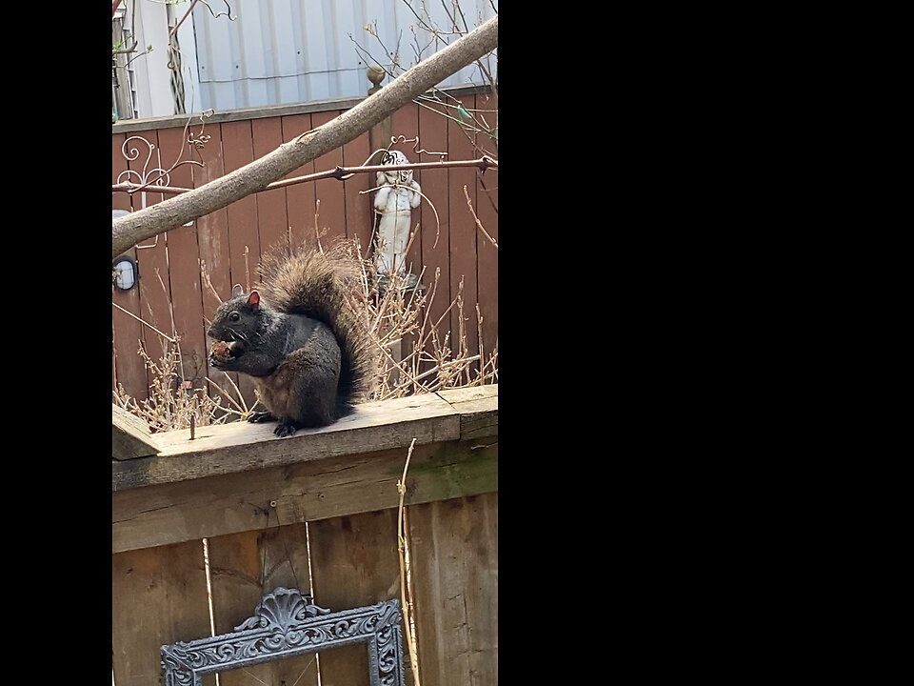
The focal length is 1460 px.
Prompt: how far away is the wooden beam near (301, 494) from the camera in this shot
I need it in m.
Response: 2.11

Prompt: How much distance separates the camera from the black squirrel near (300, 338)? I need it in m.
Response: 2.09

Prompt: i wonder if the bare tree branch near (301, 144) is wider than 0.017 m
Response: yep

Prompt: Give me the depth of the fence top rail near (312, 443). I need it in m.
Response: 2.07

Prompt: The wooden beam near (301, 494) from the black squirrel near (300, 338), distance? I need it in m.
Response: 0.22

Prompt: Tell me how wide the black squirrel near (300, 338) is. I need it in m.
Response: 0.23

